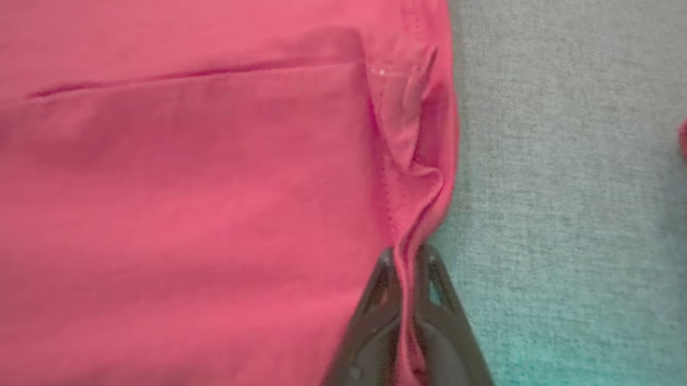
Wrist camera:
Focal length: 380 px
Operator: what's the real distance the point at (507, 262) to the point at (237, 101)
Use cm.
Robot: ~9.8 cm.
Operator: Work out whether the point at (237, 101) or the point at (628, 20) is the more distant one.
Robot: The point at (628, 20).
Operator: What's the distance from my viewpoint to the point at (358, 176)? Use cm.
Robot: ~11.5 cm.
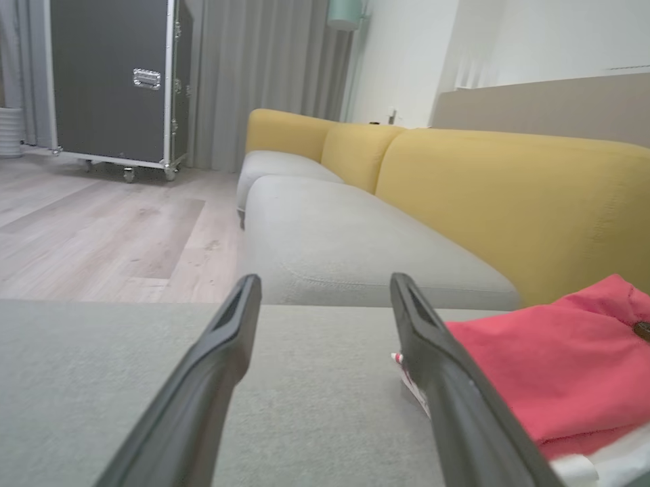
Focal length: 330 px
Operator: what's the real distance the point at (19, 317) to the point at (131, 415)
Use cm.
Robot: ~18.7 cm.
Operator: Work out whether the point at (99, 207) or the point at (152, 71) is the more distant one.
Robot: The point at (152, 71).
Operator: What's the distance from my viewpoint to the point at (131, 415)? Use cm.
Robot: ~20.8 cm.
